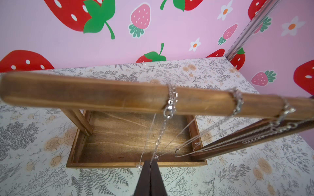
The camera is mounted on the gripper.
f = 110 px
what depth is the stand at (84, 95) at
Options: 1.8 cm | 3.2 cm | 5.7 cm | 10.1 cm
5.7 cm
what depth is the surface at (168, 78) at
Options: 195.5 cm | 91.9 cm | 20.3 cm | 43.2 cm
43.2 cm
what depth is the surface at (70, 88) at
Options: 18.0 cm | 32.5 cm | 10.0 cm | 5.6 cm
5.6 cm
